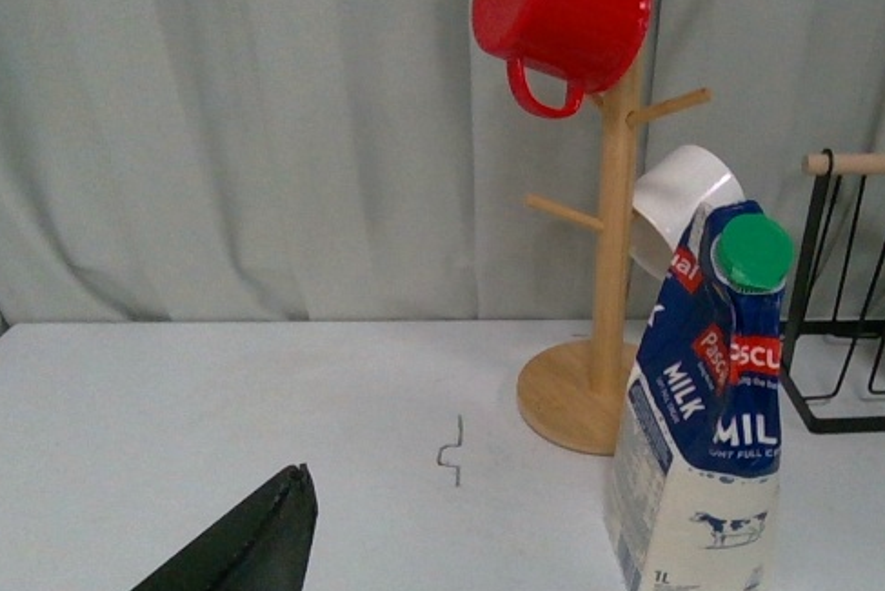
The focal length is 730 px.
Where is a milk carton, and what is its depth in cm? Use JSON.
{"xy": [691, 491], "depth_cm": 31.5}
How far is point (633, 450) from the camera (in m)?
0.370
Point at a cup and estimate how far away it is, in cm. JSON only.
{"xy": [562, 4], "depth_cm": 34.2}
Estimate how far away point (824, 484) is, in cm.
45.4
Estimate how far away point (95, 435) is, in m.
0.494
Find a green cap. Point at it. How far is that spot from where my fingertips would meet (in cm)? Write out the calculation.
Where the fingertips would meet: pixel (595, 473), depth ≈ 10.2 cm
Green cap: pixel (753, 250), depth ≈ 27.8 cm
Ahead = object depth - fingertip depth = 27.8 - 10.2 = 17.6 cm
Right of the fingertips ≈ 7.6 cm
Down from the fingertips ≈ -4.8 cm
Straight-line distance = √(ahead² + right² + down²) = √(17.6² + 7.6² + (-4.8)²) = 19.8 cm
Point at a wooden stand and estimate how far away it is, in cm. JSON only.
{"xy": [571, 390], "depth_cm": 51.3}
